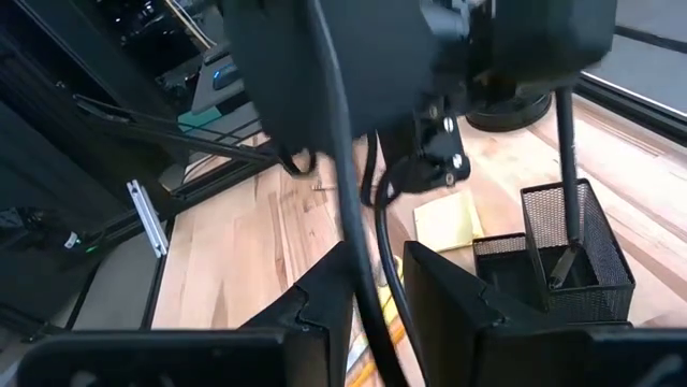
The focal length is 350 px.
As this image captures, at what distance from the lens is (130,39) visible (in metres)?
2.803

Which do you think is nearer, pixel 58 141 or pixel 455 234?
pixel 455 234

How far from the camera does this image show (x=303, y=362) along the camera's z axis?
0.043m

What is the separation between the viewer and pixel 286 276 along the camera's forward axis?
0.478 meters

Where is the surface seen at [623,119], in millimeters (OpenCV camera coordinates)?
(350, -95, 442)

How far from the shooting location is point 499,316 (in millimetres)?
61

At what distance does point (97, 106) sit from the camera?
57.8 centimetres

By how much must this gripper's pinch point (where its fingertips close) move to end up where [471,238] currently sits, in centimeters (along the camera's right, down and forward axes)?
(13.1, 3.3, 29.4)

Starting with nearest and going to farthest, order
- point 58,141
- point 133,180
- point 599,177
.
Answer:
point 599,177
point 58,141
point 133,180

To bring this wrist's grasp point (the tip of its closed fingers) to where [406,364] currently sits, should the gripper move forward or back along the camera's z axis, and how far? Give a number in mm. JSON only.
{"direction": "forward", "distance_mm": 228}

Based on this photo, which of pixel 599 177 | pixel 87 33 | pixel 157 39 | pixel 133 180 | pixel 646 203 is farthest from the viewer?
pixel 157 39

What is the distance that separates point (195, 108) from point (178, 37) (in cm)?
248.3

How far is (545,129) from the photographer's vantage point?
0.483m

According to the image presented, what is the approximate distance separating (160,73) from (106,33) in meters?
0.475

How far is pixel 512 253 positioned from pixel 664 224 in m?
0.142

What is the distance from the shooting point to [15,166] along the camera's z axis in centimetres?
62.3

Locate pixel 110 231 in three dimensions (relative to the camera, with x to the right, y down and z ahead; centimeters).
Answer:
(-51.0, 8.0, 73.3)

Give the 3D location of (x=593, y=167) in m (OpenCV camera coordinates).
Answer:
(0.289, -0.032, 0.411)

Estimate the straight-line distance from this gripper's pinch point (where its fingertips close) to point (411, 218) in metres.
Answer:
0.363

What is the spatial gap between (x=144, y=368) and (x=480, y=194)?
0.454 m

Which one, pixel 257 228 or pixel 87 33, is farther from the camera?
pixel 87 33

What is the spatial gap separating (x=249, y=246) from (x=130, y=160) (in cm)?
29.0

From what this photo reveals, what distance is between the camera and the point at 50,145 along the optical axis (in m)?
0.571

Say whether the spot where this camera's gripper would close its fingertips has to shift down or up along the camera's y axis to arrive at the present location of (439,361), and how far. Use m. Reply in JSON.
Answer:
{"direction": "down", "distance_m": 0.019}

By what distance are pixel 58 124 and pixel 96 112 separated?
54 millimetres

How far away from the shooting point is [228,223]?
0.622 m

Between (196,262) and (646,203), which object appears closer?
(646,203)
